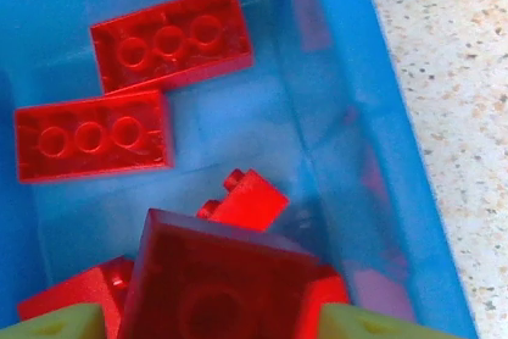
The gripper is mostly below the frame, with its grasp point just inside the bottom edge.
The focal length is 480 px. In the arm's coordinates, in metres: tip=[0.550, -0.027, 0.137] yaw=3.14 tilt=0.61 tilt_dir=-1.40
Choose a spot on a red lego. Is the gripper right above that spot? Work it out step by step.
Red lego: pixel (221, 273)
Spot straight below the gripper: (211, 327)
Offset right in the picture ~ 0.002 m
Offset up in the picture ~ 0.010 m
Picture right, in the arm's axes = (cos(yaw), sin(yaw)) = (cos(3.14), sin(3.14)) = (-1.000, 0.002)
Picture up, in the arm's axes = (-sin(yaw), cos(yaw)) = (-0.002, -1.000)
Move = offset right * picture right + offset up * picture up = 0.002 * (-1.000, 0.002) + 0.010 * (-0.002, -1.000) = (-0.002, -0.010) m
New position = tip + move = (0.550, -0.027) + (-0.002, -0.010) = (0.548, -0.037) m
Length of the move = sqrt((-0.002)**2 + (-0.010)**2) = 0.010 m
Lined up (within 0.02 m)? 0.010 < 0.02, so yes
